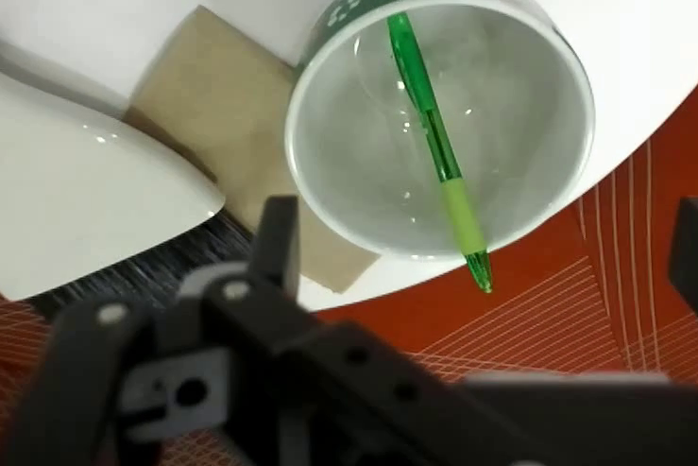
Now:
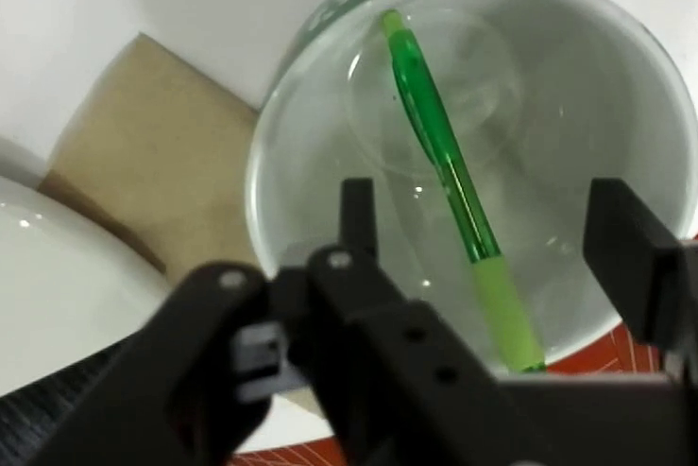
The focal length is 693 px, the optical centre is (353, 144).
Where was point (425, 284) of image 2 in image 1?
[406, 195]
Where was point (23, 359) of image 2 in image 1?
[114, 243]
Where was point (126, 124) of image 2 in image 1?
[188, 73]
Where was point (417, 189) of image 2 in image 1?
[406, 125]
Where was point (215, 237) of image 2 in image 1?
[254, 157]
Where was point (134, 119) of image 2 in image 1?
[194, 70]
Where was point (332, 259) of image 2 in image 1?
on the gripper
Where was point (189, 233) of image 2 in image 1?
[235, 153]
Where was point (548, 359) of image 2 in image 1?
[490, 248]
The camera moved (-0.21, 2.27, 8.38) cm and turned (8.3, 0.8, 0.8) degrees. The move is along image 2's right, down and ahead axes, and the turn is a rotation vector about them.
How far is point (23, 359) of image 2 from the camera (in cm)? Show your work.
Same point in image 1: (114, 243)
Lens distortion: small
Without the rotation = (114, 243) rotated by (-8.3, -0.8, -0.8) degrees = (97, 353)
Parallax in x = 97 − 23 = 74 px
Pixels from centre = 97 − 353 = -256 px
Depth = (focal length × move right − pixels from centre × move ahead) ÷ parallax = (693 × (-0.21) − (-256) × 8.38) ÷ 74 = (-145.53 − (-2145.28)) ÷ 74 = 1999.75 ÷ 74 = 27.0 cm
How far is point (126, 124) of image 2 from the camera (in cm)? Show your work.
Same point in image 1: (188, 73)
Lens distortion: small
Without the rotation = (188, 73) rotated by (-8.3, -0.8, -0.8) degrees = (178, 176)
Parallax in x = 178 − 126 = 52 px
Pixels from centre = 178 − 353 = -175 px
Depth = (focal length × move right − pixels from centre × move ahead) ÷ parallax = (693 × (-0.21) − (-175) × 8.38) ÷ 52 = (-145.53 − (-1466.5)) ÷ 52 = 1320.97 ÷ 52 = 25.4 cm
